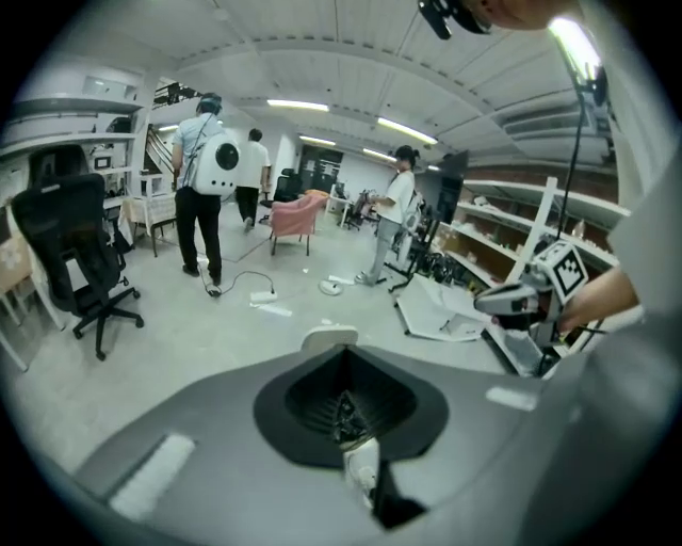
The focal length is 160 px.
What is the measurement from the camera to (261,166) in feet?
7.160

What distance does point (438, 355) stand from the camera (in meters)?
1.207

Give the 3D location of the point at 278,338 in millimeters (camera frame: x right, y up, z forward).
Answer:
(-439, -481, 1010)

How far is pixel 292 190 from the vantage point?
3.343m

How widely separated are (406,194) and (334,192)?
3.026 meters

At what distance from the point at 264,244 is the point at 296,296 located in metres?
1.244

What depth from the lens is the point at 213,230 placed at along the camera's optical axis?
1.097m

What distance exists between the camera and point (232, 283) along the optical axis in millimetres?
1337

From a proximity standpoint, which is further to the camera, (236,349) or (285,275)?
(285,275)

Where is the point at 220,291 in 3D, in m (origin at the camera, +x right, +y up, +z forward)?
(-1.062, -0.201, 1.192)

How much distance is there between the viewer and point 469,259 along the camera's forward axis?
2246 millimetres

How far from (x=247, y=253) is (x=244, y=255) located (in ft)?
0.231

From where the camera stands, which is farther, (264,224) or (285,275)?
(264,224)

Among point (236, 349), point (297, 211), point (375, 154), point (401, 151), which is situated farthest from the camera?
point (375, 154)

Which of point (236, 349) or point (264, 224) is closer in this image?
point (236, 349)

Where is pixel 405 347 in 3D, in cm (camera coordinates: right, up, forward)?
(52.9, -66.5, 123.2)

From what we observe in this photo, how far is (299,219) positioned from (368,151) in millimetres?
4335

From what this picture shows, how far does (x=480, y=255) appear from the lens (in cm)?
226.0

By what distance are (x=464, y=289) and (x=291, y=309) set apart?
260.4 centimetres

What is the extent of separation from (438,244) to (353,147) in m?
4.191

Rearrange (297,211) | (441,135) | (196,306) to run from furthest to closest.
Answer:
(441,135) > (297,211) > (196,306)

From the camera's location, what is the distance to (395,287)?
6.439 feet

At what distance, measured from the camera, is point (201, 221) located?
1021 mm
